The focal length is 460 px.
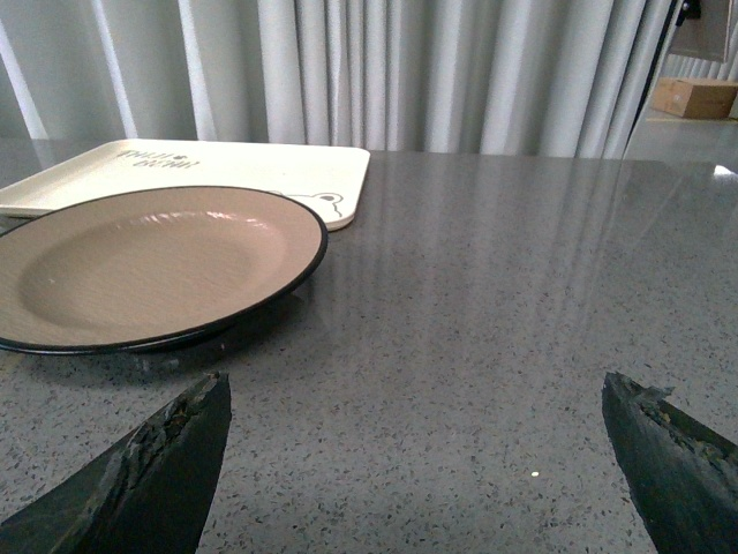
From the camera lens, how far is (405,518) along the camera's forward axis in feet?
0.638

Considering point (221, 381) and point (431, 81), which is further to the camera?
point (431, 81)

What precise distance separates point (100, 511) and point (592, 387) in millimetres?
266

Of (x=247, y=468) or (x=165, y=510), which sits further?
(x=247, y=468)

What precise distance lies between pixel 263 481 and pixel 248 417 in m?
0.041

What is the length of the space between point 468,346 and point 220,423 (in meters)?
0.224

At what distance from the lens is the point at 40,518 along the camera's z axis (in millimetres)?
60

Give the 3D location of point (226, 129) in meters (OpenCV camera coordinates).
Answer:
(-0.224, -0.239, 0.715)

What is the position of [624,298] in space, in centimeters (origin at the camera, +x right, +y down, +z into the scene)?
(19.8, 1.2, 35.4)

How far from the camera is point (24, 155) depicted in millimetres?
662

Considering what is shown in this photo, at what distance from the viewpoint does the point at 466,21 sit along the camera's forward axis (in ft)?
2.040

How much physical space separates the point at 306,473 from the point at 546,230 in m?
0.356

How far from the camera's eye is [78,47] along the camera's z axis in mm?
690

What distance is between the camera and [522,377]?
10.73 inches

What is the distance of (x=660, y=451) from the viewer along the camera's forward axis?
82mm

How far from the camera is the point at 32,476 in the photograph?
209 mm

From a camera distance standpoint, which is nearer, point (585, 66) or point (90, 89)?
point (585, 66)

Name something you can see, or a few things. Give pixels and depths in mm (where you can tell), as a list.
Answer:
- wooden box (695, 99)
- plate (137, 271): 331 mm
